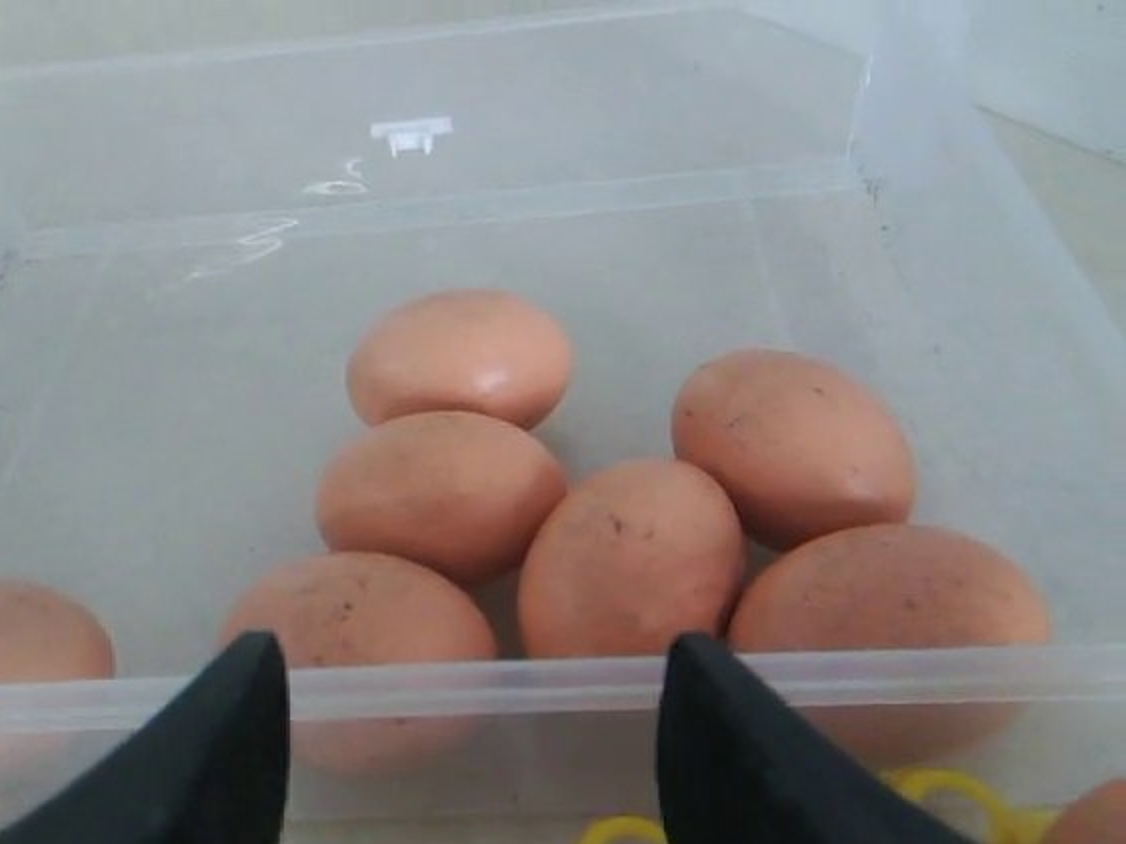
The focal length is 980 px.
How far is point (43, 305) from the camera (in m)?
0.35
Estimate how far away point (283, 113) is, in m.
0.34
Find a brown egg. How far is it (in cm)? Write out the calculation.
Position in the image: (809, 455)
Opposite edges: (694, 465), (895, 418)
Size in the image = √((895 − 694)² + (465 − 418)²) = 206 px
Actual size ≈ 4.4 cm
Depth = focal length × actual size ÷ size in the image = 980 × 4.4 ÷ 206 = 20.9 cm
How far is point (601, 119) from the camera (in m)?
0.34
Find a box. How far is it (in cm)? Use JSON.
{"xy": [119, 269], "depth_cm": 35.9}
